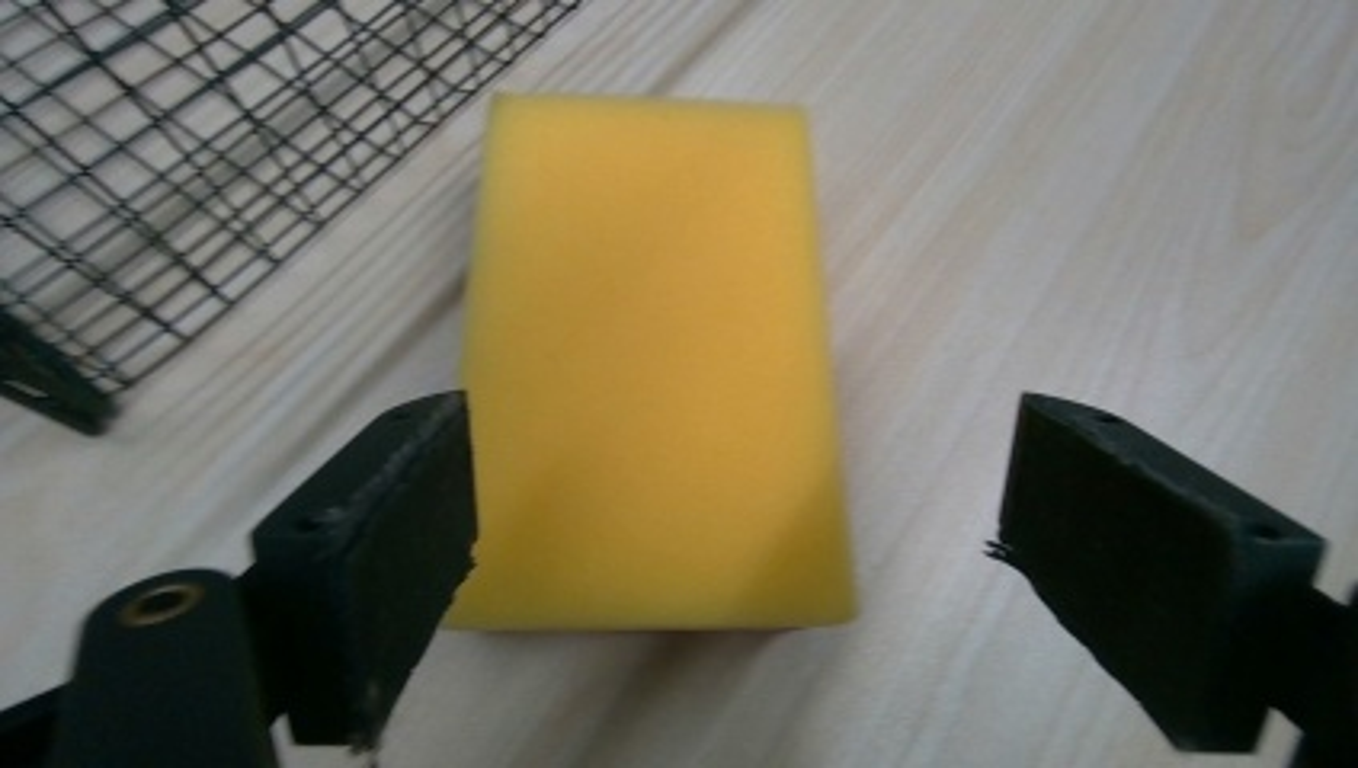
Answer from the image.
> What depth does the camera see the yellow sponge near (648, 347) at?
About 5.2 inches
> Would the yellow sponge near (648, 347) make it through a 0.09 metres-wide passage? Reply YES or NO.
YES
